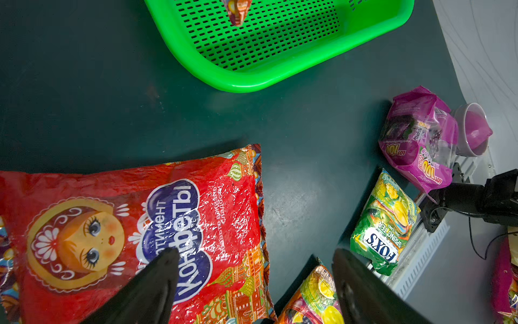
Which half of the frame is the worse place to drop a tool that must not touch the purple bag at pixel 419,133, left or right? right
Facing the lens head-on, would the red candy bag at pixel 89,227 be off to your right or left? right
